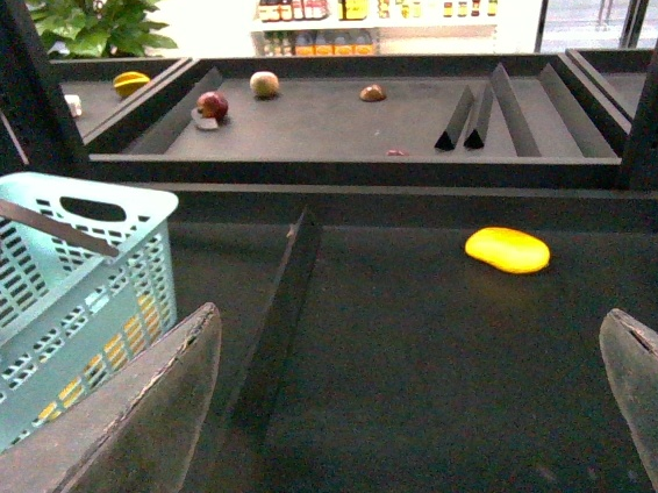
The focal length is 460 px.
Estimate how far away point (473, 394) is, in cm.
54.5
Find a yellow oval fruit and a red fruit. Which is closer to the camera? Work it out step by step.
Yellow oval fruit: pixel (513, 251), depth ≈ 70.4 cm
Red fruit: pixel (211, 104), depth ≈ 124.5 cm
Depths: 70.4 < 124.5
Closer: yellow oval fruit
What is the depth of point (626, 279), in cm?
68.5
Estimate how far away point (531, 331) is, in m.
0.61
